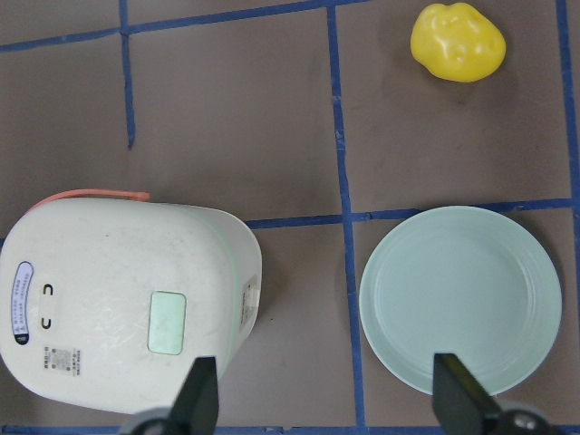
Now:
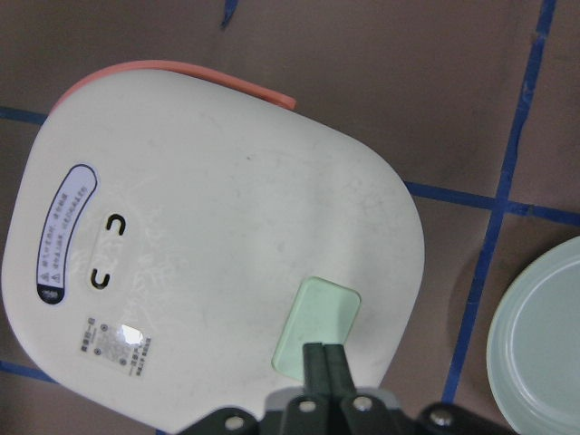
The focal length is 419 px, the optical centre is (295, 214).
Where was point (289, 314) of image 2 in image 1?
[149, 316]
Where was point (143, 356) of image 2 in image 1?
[78, 362]
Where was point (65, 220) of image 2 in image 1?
[21, 294]
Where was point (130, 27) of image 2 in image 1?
[71, 165]
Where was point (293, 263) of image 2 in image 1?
[143, 286]
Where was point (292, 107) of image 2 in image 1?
[146, 198]
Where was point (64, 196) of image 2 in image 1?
[18, 281]
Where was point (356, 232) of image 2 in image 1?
[172, 260]
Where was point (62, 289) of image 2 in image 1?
[27, 334]
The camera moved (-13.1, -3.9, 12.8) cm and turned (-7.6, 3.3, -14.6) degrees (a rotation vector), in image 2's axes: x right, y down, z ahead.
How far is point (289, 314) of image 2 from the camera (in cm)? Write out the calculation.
Same point in image 1: (149, 316)
Lens distortion: small
With the camera's turn undone = (149, 316) rotated by (7.6, -3.3, 14.6) degrees = (110, 218)
Disparity in x = 110 - 289 = -179 px
Pixels from centre = 110 - 295 = -185 px
Depth = (focal length * move right - pixels from centre * move ahead) / disparity = (419 * (-13.1) - (-185) * 12.8) / (-179) = (-5488.9 - (-2368)) / (-179) = -3120.9 / (-179) = 17.4 cm
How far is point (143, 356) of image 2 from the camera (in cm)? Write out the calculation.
Same point in image 1: (78, 362)
Lens distortion: small
With the camera's turn undone = (78, 362) rotated by (7.6, -3.3, 14.6) degrees = (30, 245)
Disparity in x = 30 - 143 = -113 px
Pixels from centre = 30 - 295 = -265 px
Depth = (focal length * move right - pixels from centre * move ahead) / disparity = (419 * (-13.1) - (-265) * 12.8) / (-113) = (-5488.9 - (-3392)) / (-113) = -2096.9 / (-113) = 18.6 cm
